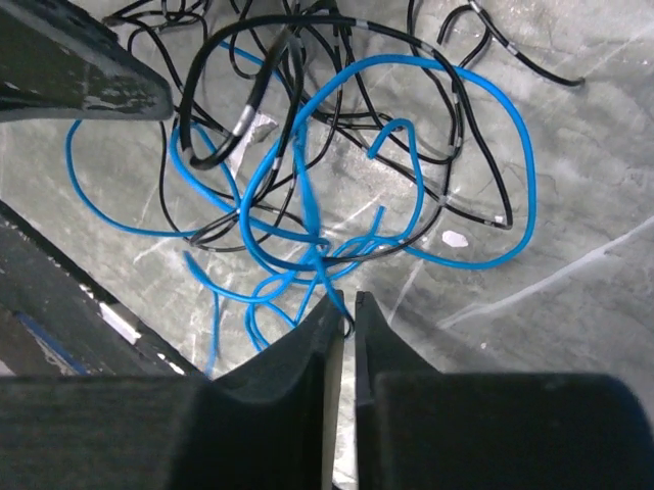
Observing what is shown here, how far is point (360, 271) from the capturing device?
16.1cm

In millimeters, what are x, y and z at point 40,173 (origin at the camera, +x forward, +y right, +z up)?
(242, -148, 37)

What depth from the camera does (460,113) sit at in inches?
4.95

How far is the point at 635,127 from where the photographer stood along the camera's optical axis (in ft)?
0.34

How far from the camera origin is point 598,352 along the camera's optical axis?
0.415 feet

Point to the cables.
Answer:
[353,174]

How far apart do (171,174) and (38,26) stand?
0.11m

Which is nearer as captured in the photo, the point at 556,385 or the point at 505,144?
the point at 556,385

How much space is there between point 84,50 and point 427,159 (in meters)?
0.09

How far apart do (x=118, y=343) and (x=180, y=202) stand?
0.11m

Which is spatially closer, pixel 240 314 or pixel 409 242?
pixel 409 242

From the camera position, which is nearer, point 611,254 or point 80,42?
point 80,42

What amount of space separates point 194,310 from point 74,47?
143 mm

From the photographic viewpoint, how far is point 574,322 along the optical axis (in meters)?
0.13

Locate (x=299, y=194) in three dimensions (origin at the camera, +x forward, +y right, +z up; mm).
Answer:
(162, -9, 18)

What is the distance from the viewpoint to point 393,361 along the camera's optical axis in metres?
0.08

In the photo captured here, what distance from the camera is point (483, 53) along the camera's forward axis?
0.387 ft

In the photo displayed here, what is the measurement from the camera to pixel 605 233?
11.6cm
